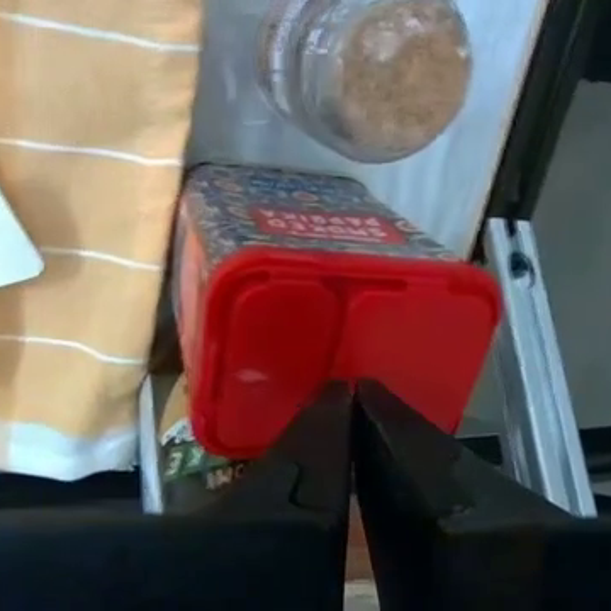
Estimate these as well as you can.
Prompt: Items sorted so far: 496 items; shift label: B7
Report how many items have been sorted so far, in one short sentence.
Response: So far, 496 items have been sorted.

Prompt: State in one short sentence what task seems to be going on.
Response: The gripper seems to be picking up or placing a spice container in a drawer or on a shelf.

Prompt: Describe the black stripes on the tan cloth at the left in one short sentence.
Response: The stripes on the tan cloth are white, not black, and they run across it in thin lines.

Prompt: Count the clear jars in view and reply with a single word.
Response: One

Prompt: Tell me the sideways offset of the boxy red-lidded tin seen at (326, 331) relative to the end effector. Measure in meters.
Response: Left 0.006 m

